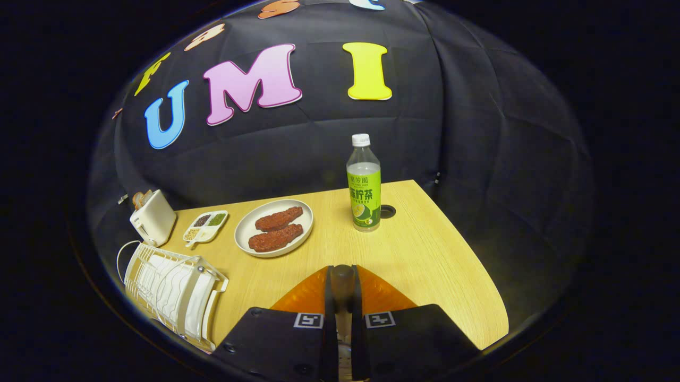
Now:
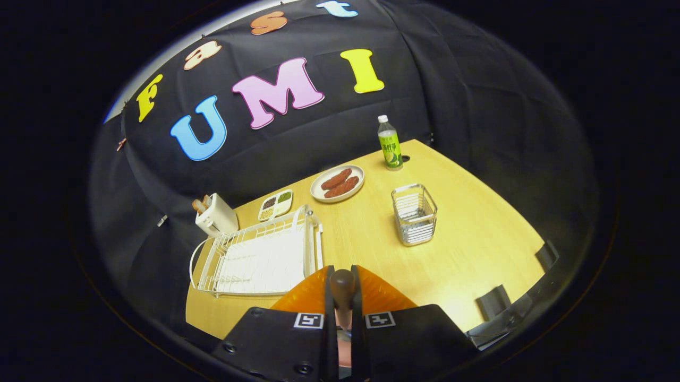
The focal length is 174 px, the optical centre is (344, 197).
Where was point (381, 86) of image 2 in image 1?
[387, 95]
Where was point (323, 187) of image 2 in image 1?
[257, 225]
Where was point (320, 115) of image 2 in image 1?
[291, 121]
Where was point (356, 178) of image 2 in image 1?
[298, 228]
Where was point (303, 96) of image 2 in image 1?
[275, 91]
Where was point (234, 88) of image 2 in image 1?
[205, 73]
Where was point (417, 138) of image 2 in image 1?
[416, 177]
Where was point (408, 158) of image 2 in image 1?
[392, 211]
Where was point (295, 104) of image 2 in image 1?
[262, 100]
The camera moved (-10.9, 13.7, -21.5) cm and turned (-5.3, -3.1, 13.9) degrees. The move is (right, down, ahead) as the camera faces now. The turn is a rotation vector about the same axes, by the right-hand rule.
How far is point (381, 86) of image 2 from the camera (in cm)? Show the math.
Match in image 1: (387, 95)
Lens distortion: too large to triangulate
Depth ≈ 66.4 cm
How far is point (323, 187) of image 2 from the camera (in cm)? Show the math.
Match in image 1: (257, 225)
Lens distortion: too large to triangulate
Depth ≈ 63.6 cm
